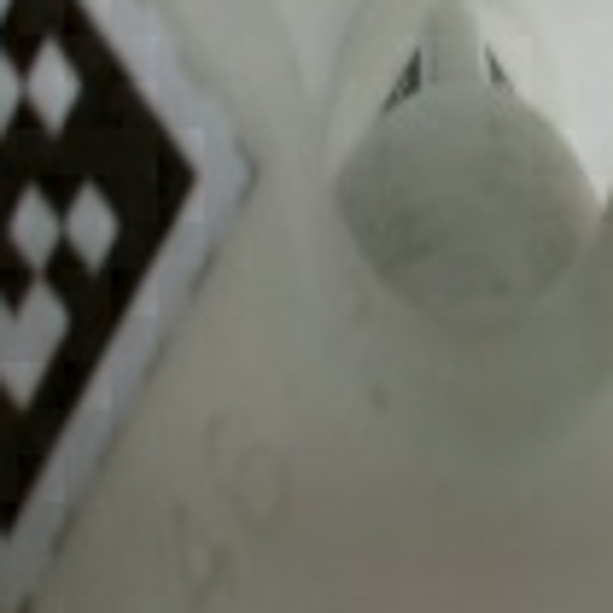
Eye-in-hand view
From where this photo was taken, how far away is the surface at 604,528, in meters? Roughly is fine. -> In camera coordinates, the surface at 604,528 has a depth of 0.06 meters.
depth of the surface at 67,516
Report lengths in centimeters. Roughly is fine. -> The distance between the lens and the surface at 67,516 is 7 centimeters.
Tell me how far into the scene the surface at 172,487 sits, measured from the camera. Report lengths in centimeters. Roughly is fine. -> Seen from the camera, the surface at 172,487 lies at a depth of 7 centimeters.
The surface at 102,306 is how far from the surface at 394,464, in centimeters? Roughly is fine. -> A straight line from the surface at 394,464 to the surface at 102,306 would be 2 centimeters long.
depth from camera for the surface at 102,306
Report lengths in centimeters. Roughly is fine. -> From where the picture was taken, the surface at 102,306 is about 6 centimeters away.
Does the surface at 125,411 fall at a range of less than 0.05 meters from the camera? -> nope
